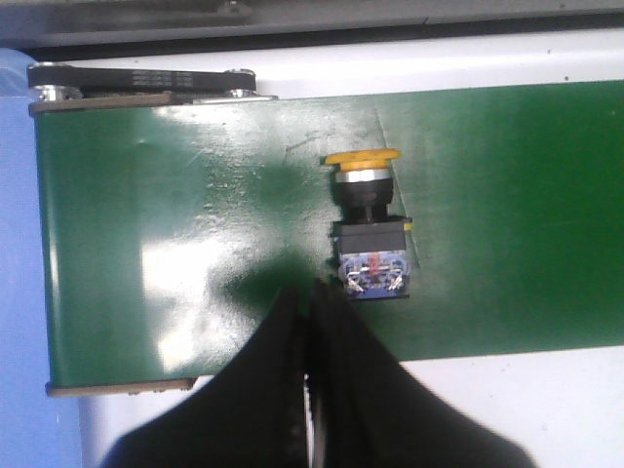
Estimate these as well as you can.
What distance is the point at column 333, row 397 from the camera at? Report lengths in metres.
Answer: 0.081 metres
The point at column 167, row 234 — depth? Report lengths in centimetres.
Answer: 26.0 centimetres
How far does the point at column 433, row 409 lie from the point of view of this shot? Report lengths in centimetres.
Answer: 6.7 centimetres
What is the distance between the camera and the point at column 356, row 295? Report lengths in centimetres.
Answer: 23.8 centimetres
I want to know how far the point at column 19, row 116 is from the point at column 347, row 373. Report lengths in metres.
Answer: 0.332 metres
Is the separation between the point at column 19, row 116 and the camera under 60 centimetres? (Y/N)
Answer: Y
